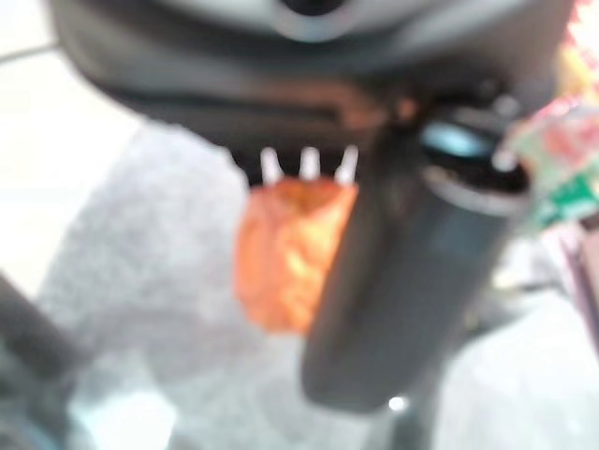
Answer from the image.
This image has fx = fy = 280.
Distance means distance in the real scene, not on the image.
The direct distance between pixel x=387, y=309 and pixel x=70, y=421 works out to 161 mm.
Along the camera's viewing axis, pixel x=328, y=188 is 137 mm out.
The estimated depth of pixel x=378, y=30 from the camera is 41 mm.
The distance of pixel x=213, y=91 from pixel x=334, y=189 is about 93 mm.
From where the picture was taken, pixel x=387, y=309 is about 61 mm away.
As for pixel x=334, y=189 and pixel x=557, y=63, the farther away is pixel x=334, y=189.
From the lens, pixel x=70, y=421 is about 129 mm away.
